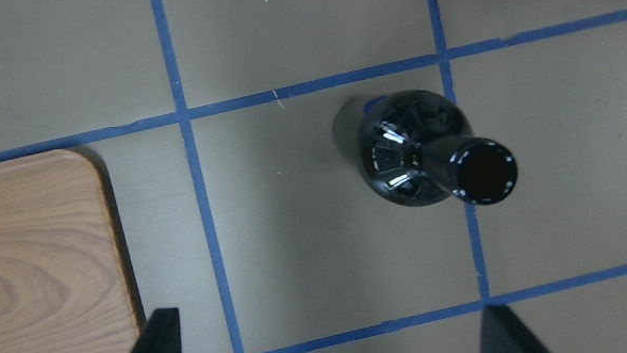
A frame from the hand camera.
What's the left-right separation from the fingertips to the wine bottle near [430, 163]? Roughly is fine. 57 mm right
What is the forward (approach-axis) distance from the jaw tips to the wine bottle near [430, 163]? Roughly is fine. 87 mm
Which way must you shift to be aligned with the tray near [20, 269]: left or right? left
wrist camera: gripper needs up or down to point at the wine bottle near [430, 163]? up
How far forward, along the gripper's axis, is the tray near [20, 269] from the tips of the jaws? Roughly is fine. 281 mm
